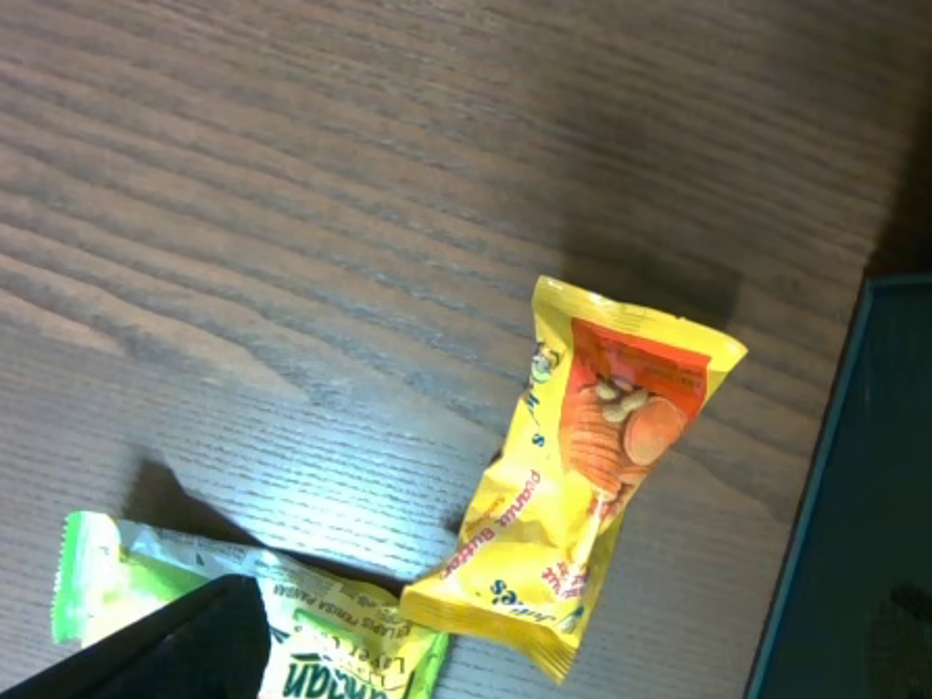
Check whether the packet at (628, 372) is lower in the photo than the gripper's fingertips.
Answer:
No
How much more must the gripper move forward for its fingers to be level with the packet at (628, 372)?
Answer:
9.9cm
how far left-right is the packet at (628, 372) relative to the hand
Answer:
Right: 1.9cm
